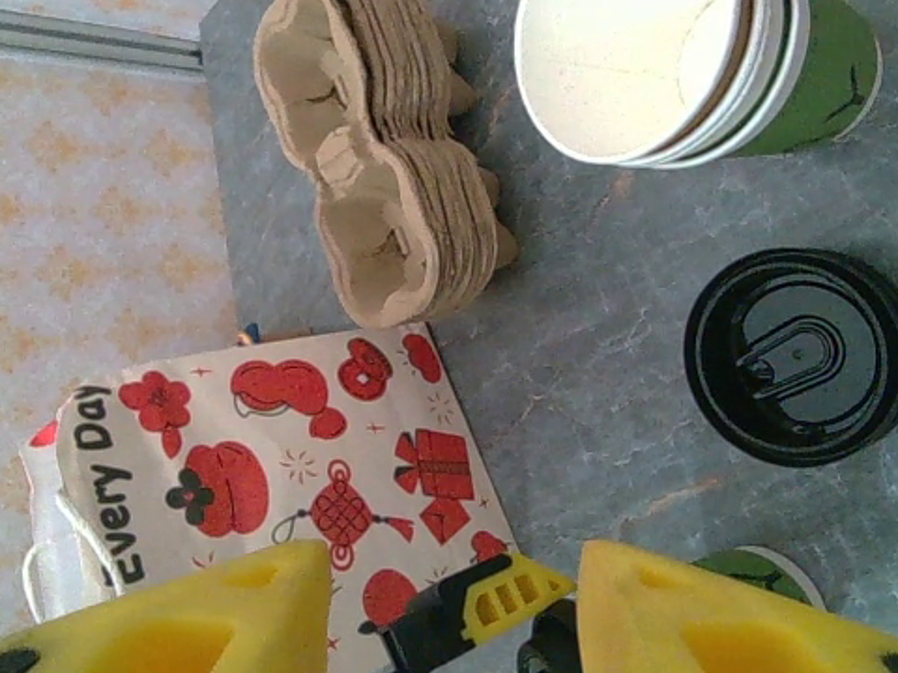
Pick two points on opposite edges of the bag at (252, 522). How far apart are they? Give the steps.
True size ~ 29.8 cm
Edges: (29, 554), (492, 488)
Apparent size = sqrt((492 - 29)**2 + (554 - 488)**2) = 468 px
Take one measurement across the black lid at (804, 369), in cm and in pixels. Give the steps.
True size ~ 8.8 cm
Edges: (804, 249), (804, 466)
Apparent size = 466 - 249 = 217 px
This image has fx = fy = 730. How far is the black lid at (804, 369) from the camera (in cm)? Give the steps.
Depth = focal length * true size / apparent size = 730 * 8.8 / 217 = 29.6 cm
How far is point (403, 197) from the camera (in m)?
0.41
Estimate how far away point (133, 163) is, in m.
0.85
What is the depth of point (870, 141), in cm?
30.9
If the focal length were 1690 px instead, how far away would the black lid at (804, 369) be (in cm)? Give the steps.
Depth = focal length * true size / apparent size = 1690 * 8.8 / 217 = 68.5 cm
